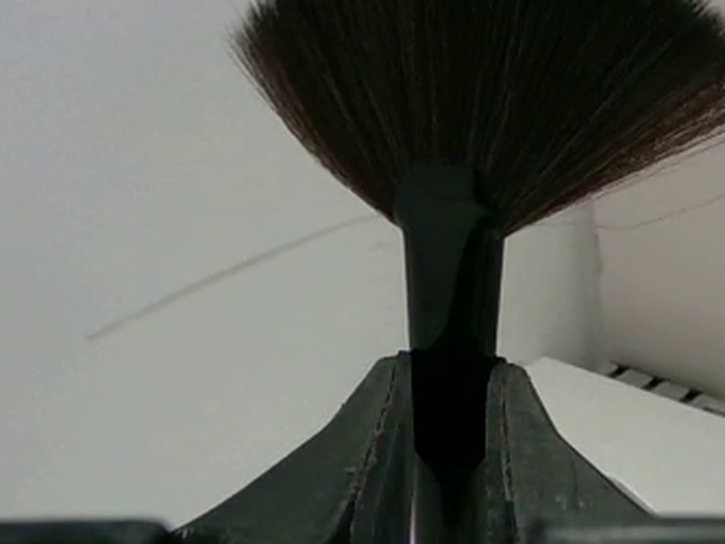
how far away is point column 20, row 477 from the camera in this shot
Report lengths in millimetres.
387mm or so.
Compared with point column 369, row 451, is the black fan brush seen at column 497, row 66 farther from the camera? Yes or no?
yes
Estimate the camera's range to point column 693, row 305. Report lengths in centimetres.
Its depth is about 54.8cm.
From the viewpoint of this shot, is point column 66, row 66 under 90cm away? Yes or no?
yes
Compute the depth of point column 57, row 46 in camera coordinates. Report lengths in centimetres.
Somewhere near 36.9cm.
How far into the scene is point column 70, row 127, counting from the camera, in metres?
The depth is 0.377m.
